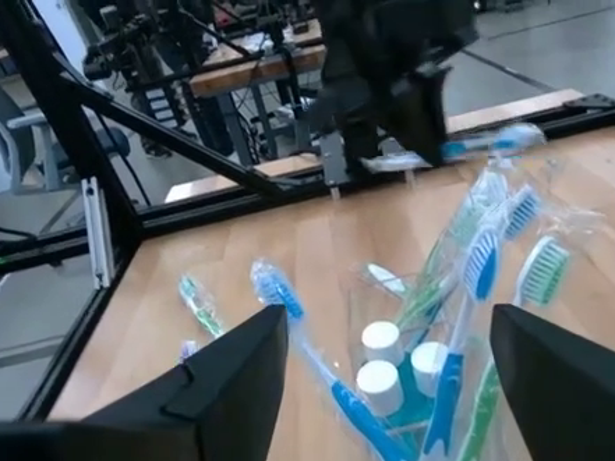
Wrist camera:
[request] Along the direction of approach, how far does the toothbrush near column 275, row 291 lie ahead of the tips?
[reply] approx. 9.6 cm
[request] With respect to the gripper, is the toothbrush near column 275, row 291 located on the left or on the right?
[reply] left
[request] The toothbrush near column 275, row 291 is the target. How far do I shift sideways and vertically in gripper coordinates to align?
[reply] left: 4.7 cm; down: 3.8 cm
